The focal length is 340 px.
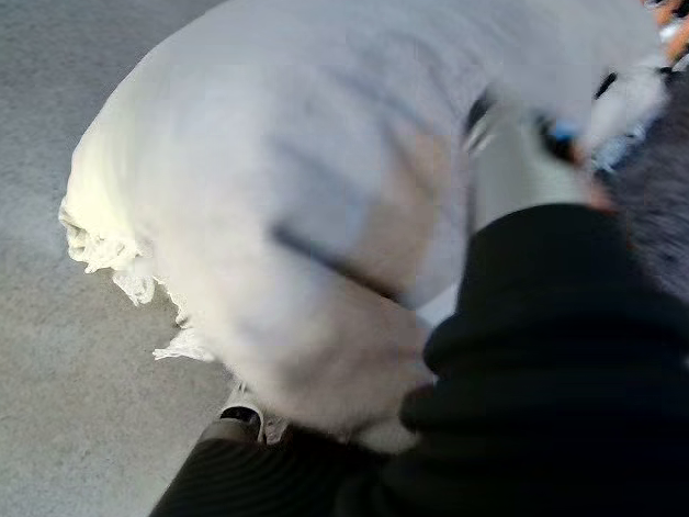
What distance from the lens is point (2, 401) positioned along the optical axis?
0.294 m

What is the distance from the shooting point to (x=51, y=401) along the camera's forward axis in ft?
1.030

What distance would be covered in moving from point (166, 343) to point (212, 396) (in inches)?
3.34

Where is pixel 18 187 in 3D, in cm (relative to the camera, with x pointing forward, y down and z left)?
(29.8, -6.4, 29.0)

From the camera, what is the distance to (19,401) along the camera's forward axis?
30.1cm

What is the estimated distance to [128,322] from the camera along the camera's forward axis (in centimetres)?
34.6

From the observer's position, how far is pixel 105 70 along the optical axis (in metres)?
0.330

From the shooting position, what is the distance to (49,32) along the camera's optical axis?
30.7 cm

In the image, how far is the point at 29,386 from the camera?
0.998 ft

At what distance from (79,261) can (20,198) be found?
0.234 ft

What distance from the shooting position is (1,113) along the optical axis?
11.41 inches

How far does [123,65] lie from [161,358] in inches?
11.88

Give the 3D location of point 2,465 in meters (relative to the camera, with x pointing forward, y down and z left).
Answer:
(0.293, 0.188, 0.309)

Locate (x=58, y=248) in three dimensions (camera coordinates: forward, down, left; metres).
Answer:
(0.314, -0.009, 0.267)

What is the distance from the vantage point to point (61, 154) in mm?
314
